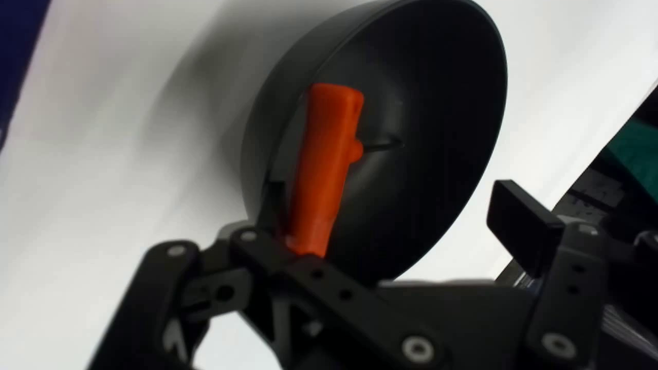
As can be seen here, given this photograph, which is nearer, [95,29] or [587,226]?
[587,226]

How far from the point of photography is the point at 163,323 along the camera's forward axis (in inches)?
3.14

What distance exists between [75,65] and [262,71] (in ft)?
0.319

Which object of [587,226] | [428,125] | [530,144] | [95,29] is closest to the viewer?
[587,226]

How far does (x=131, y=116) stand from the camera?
0.212 metres

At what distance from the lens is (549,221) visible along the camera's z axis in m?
0.122

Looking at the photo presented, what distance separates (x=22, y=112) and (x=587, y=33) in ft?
1.338

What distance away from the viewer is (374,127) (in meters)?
0.261

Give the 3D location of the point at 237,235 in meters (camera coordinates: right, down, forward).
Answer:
(-0.027, 0.014, 0.111)

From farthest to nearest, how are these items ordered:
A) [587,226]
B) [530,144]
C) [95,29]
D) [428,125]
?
[530,144], [428,125], [95,29], [587,226]

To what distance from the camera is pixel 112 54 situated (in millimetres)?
194

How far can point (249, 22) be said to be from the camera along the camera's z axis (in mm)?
219

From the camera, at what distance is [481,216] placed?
0.397 m

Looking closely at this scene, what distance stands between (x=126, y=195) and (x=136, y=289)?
0.163 meters

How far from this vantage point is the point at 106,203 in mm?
227

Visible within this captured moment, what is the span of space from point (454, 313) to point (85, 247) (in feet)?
0.760

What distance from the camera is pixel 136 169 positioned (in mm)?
226

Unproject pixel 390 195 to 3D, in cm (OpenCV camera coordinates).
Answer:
(4.3, 0.6, 27.7)

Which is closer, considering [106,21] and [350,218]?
[106,21]

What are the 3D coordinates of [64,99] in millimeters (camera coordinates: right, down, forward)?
(-137, -44, 193)

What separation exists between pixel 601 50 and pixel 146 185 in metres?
0.400

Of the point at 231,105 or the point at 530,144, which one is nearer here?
the point at 231,105
